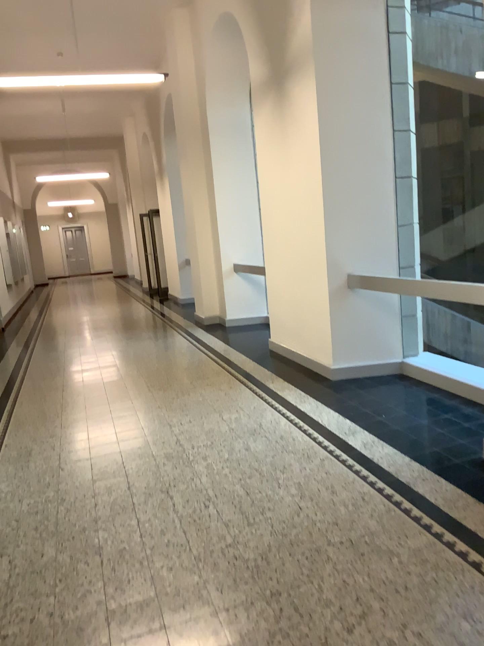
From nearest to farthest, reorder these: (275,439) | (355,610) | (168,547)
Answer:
(355,610), (168,547), (275,439)

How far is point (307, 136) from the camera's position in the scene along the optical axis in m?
4.81

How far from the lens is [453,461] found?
3.09 meters

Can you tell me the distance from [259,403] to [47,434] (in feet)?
5.59

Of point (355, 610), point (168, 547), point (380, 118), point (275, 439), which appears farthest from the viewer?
point (380, 118)

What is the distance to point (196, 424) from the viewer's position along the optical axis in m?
4.12

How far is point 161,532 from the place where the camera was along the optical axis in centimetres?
265

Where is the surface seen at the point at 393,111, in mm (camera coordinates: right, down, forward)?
(1265, -1766, 4523)

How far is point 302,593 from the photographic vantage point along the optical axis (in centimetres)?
212

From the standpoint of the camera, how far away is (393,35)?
4.43m

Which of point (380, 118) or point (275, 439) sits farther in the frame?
point (380, 118)

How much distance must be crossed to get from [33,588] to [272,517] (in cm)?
113

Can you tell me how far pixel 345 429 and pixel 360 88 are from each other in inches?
111

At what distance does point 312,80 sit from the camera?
4.54 metres

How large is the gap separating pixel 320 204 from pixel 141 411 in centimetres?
235

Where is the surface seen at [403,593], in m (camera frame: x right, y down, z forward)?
(0.62, 1.05, 2.07)

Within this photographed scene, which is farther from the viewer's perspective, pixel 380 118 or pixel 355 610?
pixel 380 118

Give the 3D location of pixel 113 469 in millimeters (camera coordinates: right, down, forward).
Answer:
(-830, 949, 3443)

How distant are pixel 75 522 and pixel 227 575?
3.26ft

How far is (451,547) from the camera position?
7.68 ft

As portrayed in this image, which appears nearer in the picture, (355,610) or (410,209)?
(355,610)

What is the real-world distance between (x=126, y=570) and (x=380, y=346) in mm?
3202

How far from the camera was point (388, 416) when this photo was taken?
12.8ft
